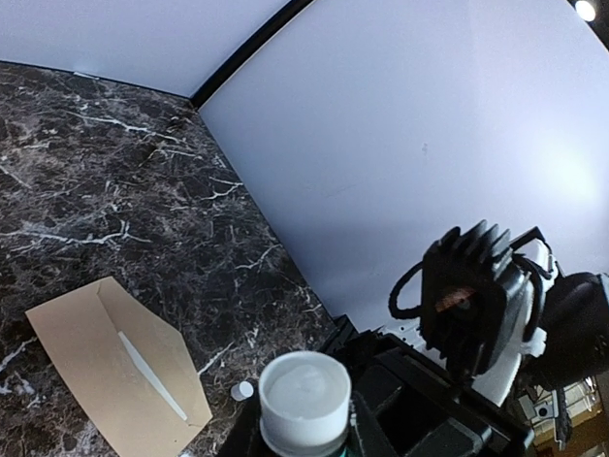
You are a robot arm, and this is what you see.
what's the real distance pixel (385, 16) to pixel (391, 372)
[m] 0.807
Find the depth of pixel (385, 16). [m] 0.682
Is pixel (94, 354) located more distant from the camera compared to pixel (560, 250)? No
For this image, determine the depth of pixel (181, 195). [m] 0.583
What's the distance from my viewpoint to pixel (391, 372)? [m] 0.144
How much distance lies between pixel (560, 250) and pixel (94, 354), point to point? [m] 0.865
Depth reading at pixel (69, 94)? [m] 0.460
